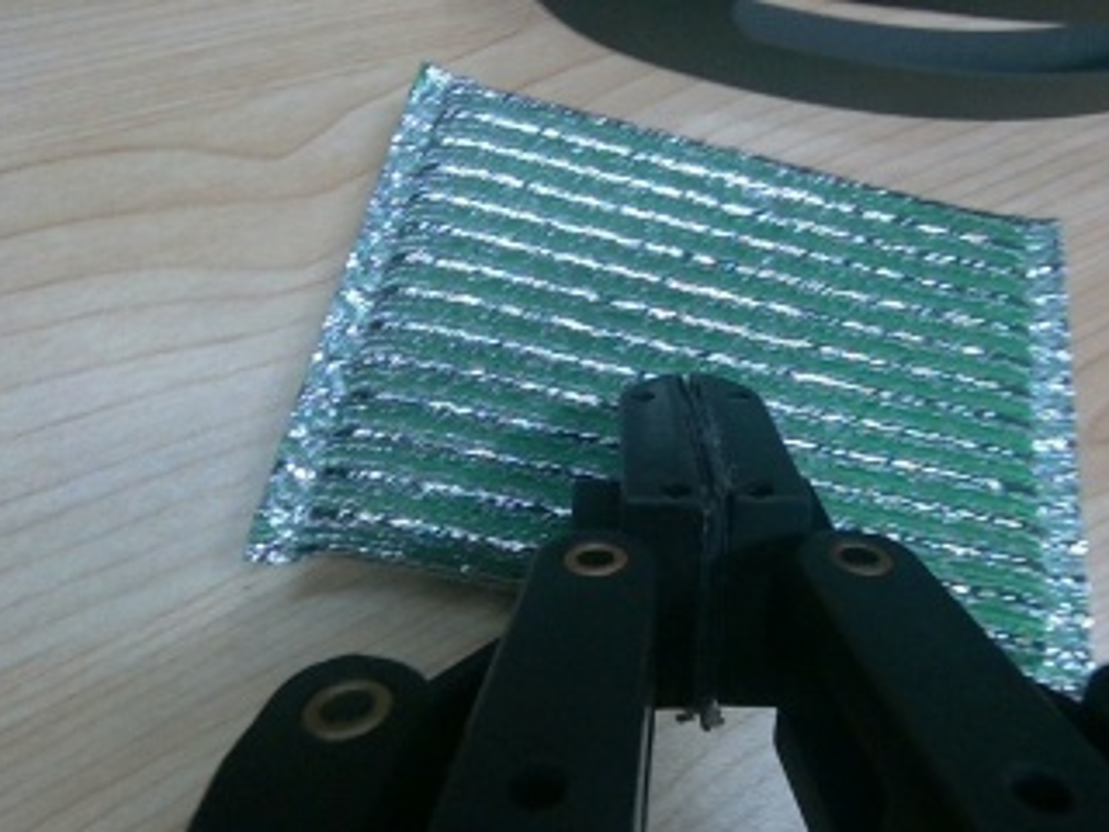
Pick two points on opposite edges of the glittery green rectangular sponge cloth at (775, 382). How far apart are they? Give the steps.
True size ≈ 14.0 cm
Edge pixels: (332, 312), (1071, 430)
Size in pixels = sqrt((1071 - 332)^2 + (430 - 312)^2) = 748 px
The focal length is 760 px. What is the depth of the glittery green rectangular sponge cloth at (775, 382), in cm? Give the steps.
Distance from the camera = focal length * true size / size in pixels = 760 * 14.0 / 748 = 14.2 cm
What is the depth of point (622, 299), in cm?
14.0
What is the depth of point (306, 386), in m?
0.124
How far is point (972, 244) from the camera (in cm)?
15.7
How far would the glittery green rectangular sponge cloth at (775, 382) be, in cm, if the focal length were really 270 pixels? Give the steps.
Distance from the camera = focal length * true size / size in pixels = 270 * 14.0 / 748 = 5.1 cm
